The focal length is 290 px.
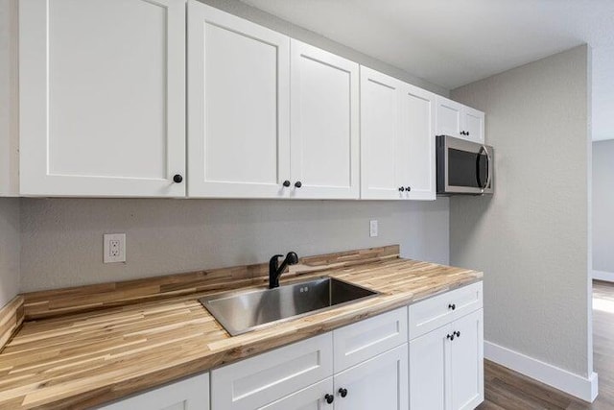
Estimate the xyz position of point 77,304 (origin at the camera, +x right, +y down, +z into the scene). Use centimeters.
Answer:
(-91, 40, 113)

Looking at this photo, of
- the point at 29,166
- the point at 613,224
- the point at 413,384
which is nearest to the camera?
the point at 29,166

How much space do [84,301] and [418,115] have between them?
204 cm

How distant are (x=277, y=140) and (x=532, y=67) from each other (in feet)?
7.37

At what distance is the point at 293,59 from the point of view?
1.33m

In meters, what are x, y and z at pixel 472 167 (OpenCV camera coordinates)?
(1.29, -0.29, 2.22)

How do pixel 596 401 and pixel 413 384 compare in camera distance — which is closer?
pixel 413 384

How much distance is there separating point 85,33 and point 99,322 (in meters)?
0.99

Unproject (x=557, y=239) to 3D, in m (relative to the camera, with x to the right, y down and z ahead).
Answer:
(1.83, 0.25, 2.09)

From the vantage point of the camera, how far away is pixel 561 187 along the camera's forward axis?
2070 millimetres

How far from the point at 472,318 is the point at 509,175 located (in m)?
1.32

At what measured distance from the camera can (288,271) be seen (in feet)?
5.43

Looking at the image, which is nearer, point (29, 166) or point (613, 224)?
point (29, 166)

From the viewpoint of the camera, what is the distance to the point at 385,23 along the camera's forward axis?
176 centimetres

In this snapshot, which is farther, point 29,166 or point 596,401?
point 596,401

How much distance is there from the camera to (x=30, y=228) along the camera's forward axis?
3.60 feet

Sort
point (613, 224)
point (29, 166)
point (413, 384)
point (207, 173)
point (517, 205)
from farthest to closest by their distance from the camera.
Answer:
point (613, 224), point (517, 205), point (413, 384), point (207, 173), point (29, 166)

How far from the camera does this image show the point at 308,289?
1.63 metres

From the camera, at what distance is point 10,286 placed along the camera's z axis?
979 millimetres

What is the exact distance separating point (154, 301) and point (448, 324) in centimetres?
149

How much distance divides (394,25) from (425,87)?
0.95 meters

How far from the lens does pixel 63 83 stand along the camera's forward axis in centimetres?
88

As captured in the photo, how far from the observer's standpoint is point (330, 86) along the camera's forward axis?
1.47 metres
